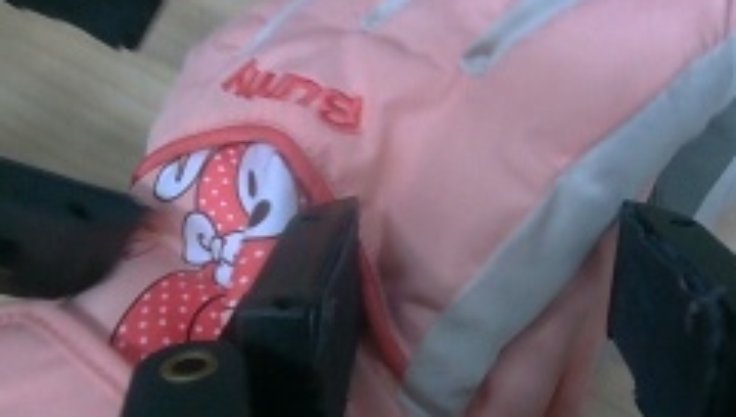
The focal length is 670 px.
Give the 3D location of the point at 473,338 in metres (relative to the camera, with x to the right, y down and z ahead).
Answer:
(0.015, 0.018, 0.093)

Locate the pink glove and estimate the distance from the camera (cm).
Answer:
(464,102), 9.5 cm

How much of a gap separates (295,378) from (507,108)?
0.049 meters

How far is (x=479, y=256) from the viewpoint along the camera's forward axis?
91 millimetres

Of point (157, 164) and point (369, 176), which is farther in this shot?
point (157, 164)

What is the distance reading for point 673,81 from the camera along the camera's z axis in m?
0.093

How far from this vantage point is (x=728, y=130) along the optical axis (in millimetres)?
140

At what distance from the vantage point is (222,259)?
0.329ft

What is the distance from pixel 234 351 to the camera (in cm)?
6.8

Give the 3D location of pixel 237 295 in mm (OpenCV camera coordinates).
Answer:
(-18, 12, 95)

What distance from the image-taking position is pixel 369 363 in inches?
3.64

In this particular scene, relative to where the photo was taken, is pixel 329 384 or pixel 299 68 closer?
pixel 329 384

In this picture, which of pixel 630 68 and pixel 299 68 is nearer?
pixel 630 68

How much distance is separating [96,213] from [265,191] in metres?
0.027

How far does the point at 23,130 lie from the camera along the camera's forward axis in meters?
0.220

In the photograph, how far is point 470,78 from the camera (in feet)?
0.318

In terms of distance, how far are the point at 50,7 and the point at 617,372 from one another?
0.515 ft

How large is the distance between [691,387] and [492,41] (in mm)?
56
